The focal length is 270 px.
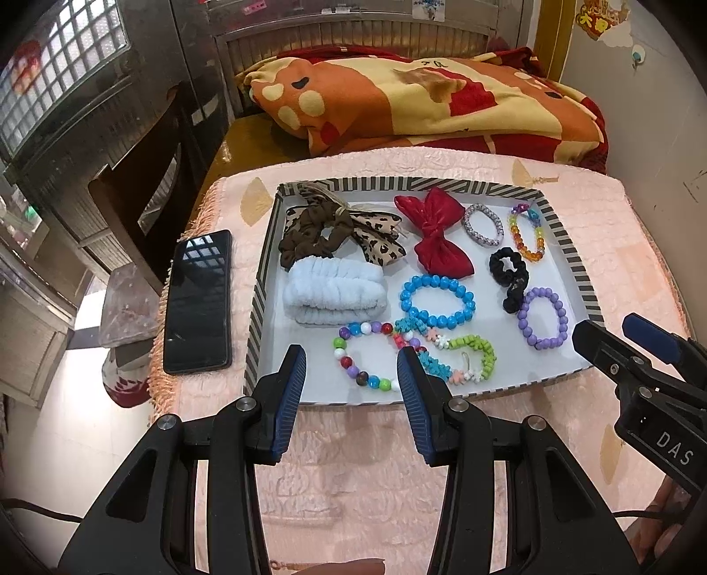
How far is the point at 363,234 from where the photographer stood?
250 millimetres

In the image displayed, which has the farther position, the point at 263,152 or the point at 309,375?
the point at 263,152

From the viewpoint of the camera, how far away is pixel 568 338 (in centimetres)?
21.0

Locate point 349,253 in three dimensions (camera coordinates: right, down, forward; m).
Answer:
(-0.001, -0.035, 0.267)

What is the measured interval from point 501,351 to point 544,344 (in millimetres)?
48

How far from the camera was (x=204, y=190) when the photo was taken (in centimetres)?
35.0

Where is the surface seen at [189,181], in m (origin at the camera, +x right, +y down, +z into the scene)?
(-0.356, -0.240, 0.494)

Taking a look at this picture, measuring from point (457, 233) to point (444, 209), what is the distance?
0.03 m

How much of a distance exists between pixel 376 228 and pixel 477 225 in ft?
0.43

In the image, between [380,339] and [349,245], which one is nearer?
[380,339]

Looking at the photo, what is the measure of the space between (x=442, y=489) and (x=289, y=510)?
0.389 feet

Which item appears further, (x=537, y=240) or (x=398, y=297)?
(x=537, y=240)

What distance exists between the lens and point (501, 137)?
327 millimetres

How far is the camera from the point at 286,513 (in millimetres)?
153

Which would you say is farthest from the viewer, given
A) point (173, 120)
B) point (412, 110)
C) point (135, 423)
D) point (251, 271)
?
point (135, 423)

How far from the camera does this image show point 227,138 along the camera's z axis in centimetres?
43.6

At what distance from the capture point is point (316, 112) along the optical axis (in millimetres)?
277

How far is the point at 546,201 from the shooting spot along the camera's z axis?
0.855 ft

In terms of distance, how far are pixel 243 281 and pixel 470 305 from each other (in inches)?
8.59

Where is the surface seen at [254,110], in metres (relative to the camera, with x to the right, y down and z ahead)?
(-0.220, -0.412, 0.500)

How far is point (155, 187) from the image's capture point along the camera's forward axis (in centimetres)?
32.6

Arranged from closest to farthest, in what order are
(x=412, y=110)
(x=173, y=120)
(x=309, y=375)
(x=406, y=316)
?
(x=309, y=375) < (x=406, y=316) < (x=412, y=110) < (x=173, y=120)

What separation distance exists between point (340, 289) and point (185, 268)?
7.15 inches
